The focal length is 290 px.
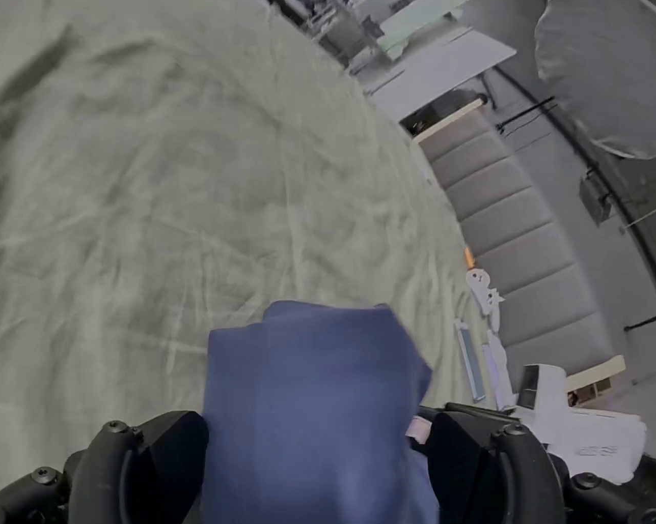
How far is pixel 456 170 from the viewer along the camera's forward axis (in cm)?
114.5

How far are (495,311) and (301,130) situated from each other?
74.6 cm

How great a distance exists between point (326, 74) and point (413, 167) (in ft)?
1.14

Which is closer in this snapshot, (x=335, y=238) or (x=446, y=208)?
(x=335, y=238)

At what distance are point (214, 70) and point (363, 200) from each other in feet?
0.69

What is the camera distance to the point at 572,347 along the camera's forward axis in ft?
2.07

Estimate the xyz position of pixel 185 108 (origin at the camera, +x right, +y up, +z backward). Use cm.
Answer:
(-9.5, 10.6, -16.4)

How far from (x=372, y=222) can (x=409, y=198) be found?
24.6 centimetres

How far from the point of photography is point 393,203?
0.42 meters

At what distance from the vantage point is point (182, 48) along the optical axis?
18.2cm

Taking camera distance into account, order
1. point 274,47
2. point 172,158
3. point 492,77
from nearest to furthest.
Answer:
point 172,158 < point 274,47 < point 492,77

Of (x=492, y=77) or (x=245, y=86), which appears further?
(x=492, y=77)

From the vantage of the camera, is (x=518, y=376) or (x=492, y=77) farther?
(x=492, y=77)

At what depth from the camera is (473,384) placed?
0.40 m

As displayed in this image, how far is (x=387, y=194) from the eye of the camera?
1.381ft

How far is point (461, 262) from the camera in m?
0.70

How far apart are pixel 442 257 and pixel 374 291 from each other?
34.0 cm

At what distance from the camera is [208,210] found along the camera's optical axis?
151mm

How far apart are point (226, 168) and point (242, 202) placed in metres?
0.03

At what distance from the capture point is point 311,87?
0.39m

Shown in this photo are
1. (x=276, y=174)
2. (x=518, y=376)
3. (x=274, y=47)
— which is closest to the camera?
(x=276, y=174)

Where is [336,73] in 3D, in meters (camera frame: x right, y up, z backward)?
(0.022, 0.449, -0.600)

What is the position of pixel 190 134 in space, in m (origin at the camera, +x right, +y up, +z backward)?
(-0.086, 0.082, -0.160)
